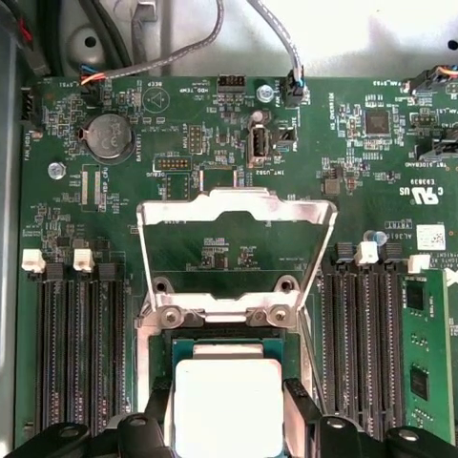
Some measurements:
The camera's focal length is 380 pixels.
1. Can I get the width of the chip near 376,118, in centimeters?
That'd be about 1.1 centimeters.
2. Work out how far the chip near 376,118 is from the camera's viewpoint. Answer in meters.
About 0.173 meters.
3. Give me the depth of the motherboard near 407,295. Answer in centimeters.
About 15.7 centimeters from the camera.
